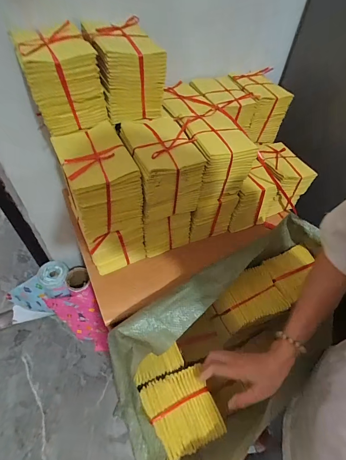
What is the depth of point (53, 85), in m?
0.469
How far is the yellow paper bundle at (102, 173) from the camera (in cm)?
55.0
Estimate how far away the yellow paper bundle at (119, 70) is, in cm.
58.2
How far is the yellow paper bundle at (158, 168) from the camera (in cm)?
59.6
